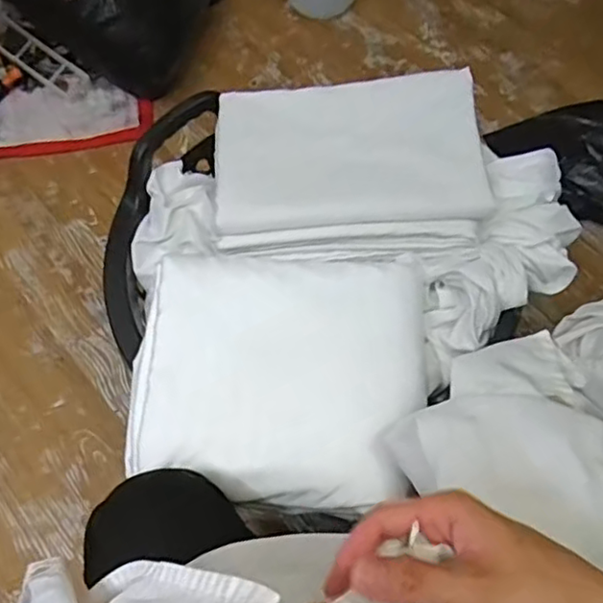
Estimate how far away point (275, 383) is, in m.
0.573
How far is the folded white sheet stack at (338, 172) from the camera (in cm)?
69.7
